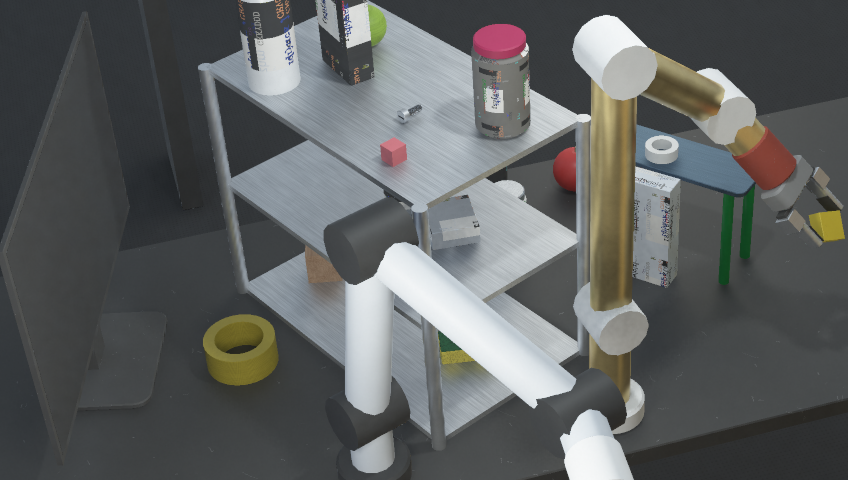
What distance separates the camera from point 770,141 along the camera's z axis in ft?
7.356

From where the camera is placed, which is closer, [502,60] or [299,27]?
[502,60]

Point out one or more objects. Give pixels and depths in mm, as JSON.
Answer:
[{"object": "box", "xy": [453, 223], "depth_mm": 2342}]

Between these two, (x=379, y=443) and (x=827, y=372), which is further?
(x=827, y=372)

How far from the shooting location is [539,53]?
14.780ft

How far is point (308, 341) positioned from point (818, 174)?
0.820 metres

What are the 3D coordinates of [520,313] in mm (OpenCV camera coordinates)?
(152, 116, 2543)

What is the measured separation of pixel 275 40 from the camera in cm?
226.5

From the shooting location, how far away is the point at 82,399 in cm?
244.9

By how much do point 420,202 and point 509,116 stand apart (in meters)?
0.183

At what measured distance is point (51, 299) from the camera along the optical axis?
87.35 inches

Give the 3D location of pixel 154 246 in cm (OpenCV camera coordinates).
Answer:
(-46.1, 1.1, 276.1)

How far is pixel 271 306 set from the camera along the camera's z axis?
2.597 m

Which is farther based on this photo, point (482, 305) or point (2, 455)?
point (2, 455)

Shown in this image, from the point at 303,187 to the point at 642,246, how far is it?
0.545m

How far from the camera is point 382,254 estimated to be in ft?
6.397

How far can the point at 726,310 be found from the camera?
2531 mm

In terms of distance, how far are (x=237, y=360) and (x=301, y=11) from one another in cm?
249.8
